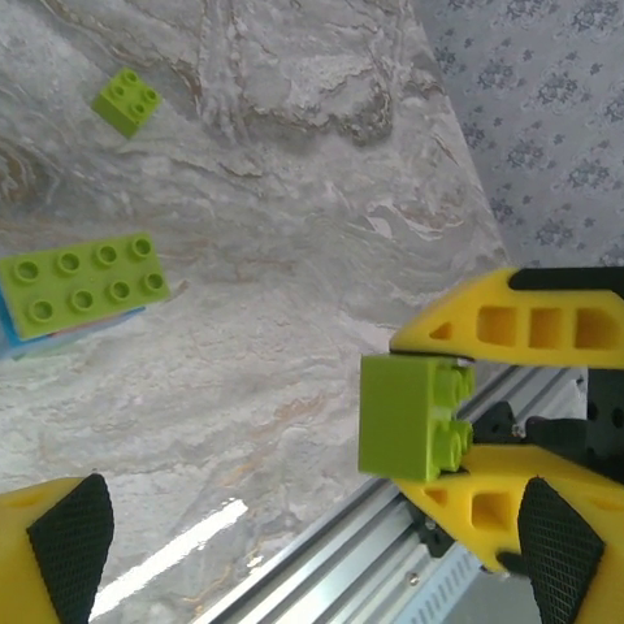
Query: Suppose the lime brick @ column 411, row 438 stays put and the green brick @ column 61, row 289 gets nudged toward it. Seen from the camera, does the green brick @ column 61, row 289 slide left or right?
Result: right
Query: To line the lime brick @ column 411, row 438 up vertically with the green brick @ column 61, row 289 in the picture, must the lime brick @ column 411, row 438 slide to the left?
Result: yes
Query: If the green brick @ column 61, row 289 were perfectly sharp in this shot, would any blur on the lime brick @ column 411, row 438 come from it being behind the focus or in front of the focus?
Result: in front of the focus
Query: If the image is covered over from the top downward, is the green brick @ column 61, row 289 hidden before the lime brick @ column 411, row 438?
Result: yes
